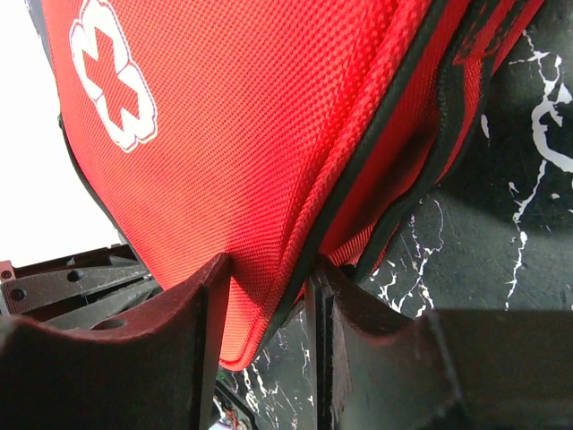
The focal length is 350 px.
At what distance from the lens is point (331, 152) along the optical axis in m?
0.10

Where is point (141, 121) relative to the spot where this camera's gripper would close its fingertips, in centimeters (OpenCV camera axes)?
(-5.5, -5.9, 0.3)

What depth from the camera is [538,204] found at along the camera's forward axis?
14.0 centimetres

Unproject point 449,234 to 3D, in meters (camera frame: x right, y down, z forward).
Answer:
(0.080, 0.008, 0.173)

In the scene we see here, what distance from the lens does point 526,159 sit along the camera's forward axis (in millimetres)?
137

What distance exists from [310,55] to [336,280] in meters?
0.06

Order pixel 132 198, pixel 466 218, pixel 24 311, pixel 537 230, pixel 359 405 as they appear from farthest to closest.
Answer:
pixel 24 311 → pixel 132 198 → pixel 466 218 → pixel 537 230 → pixel 359 405

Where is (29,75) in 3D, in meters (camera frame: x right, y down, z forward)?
(-0.412, -0.227, 0.555)

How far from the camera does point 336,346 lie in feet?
0.26

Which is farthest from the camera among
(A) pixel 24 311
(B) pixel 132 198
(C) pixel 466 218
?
(A) pixel 24 311

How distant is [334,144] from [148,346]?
6.7 cm

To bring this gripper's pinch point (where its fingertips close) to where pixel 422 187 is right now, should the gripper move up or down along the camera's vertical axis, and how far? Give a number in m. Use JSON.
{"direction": "up", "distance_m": 0.028}

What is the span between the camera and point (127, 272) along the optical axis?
247mm

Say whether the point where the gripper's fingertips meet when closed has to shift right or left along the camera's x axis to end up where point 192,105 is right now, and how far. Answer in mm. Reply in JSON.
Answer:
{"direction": "left", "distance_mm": 26}

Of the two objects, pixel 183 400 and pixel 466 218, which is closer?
pixel 183 400

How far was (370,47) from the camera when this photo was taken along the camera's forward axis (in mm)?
80

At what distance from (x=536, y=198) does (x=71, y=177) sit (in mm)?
698

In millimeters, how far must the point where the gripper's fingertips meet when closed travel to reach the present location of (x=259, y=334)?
33

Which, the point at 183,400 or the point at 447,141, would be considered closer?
the point at 183,400

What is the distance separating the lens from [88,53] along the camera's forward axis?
0.521 ft

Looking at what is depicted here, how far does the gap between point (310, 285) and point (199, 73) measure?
8.2cm

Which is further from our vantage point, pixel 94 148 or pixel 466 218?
pixel 94 148

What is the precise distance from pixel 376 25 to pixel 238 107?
0.05 m

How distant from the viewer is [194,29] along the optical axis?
0.11 m

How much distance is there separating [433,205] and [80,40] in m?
0.18

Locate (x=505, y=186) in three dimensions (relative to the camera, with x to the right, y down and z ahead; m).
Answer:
(0.091, -0.013, 0.146)

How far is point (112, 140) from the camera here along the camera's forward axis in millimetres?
177
